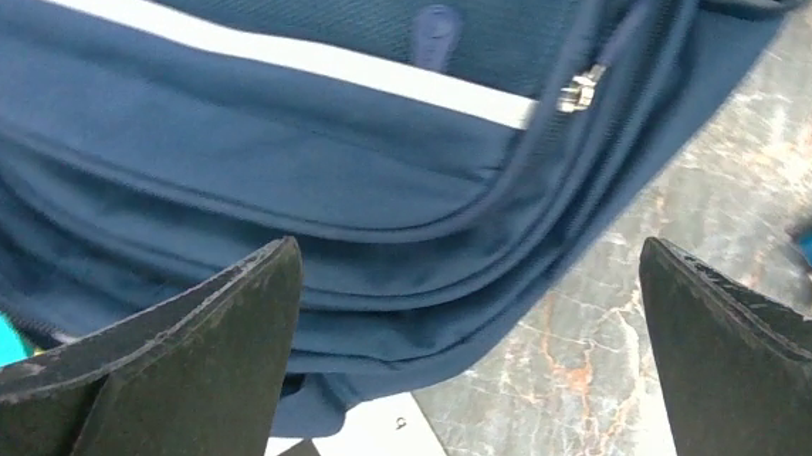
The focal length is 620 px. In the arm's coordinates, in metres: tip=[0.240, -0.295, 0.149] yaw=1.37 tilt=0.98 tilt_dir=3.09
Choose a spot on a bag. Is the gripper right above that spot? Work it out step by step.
Bag: pixel (379, 47)
Where the gripper would land: (507, 247)
Gap right in the image ≈ -0.035 m
Gap up in the image ≈ 0.060 m
Image right, in the arm's axes = (cos(yaw), sin(yaw)) = (cos(1.37), sin(1.37)) = (0.199, 0.980)
Image up, in the arm's axes = (-sin(yaw), cos(yaw)) = (-0.980, 0.199)
Move = gap right * image right + gap up * image up = -0.035 * (0.199, 0.980) + 0.060 * (-0.980, 0.199) = (-0.066, -0.022) m
Target = tip + move = (0.240, -0.295) + (-0.066, -0.022) = (0.174, -0.317) m
Distance to move = sqrt((-0.066)^2 + (-0.022)^2) = 0.070 m
Lined up (within 0.02 m)? 0.070 >= 0.02, so no
